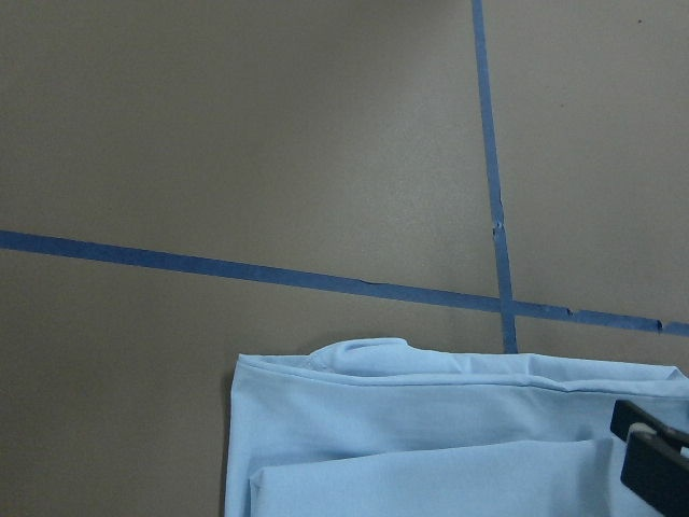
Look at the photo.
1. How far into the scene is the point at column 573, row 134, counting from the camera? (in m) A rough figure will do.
Roughly 0.42 m.
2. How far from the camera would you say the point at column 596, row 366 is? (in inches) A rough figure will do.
Roughly 13 in.
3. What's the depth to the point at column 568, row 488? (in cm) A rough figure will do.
Roughly 29 cm.
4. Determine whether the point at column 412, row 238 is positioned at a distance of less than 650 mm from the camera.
Yes.
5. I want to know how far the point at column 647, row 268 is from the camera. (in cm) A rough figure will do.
Roughly 38 cm.
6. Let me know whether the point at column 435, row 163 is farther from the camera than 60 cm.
No.
